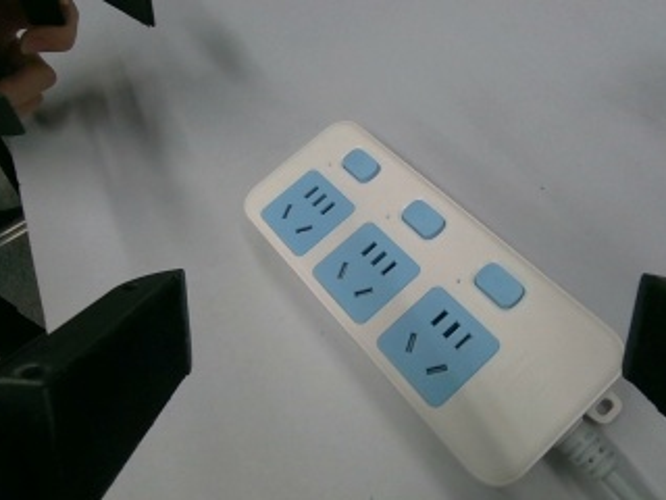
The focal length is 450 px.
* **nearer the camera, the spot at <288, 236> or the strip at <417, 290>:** strip at <417, 290>
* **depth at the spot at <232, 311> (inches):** 9.1
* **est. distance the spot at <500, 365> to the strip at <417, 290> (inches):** 1.6
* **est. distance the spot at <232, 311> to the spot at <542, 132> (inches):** 7.2
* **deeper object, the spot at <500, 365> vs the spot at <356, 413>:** spot at <356, 413>
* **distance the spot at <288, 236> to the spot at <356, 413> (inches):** 3.3
